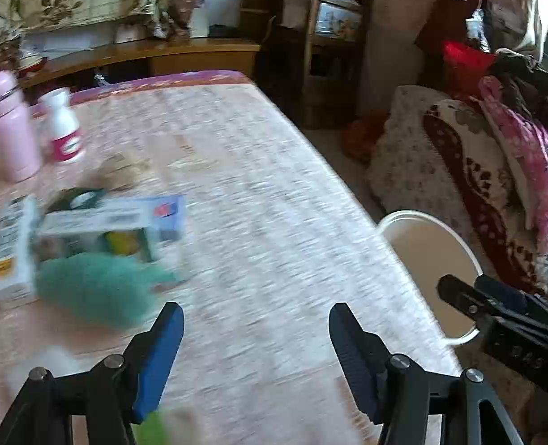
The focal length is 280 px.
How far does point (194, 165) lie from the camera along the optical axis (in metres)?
0.340

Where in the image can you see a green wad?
(97, 287)

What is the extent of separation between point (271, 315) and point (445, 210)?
2.326 feet

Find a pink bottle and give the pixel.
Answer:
(10, 127)

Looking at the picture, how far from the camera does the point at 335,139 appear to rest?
1381mm

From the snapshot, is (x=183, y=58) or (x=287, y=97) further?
(x=287, y=97)

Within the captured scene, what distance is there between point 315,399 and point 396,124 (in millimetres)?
913

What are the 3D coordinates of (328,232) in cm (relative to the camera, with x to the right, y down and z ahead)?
(5.9, 1.0, 29.6)

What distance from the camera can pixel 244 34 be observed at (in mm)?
1366

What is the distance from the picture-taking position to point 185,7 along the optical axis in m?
1.014

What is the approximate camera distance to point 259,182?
1.096 feet

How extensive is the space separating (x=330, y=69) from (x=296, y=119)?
0.353 m

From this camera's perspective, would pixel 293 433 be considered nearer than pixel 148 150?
Yes

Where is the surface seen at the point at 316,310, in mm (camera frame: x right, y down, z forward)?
(38, 76, 228)

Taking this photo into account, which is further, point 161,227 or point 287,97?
point 287,97

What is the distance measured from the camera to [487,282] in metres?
0.194

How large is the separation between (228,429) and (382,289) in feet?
0.623

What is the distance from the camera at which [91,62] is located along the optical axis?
928mm

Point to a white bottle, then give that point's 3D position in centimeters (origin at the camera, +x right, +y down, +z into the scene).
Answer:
(62, 127), at (-28.1, -13.5, 27.4)

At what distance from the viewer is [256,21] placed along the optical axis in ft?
4.380

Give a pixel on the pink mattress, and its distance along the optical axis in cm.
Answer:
(277, 207), 30.9 cm
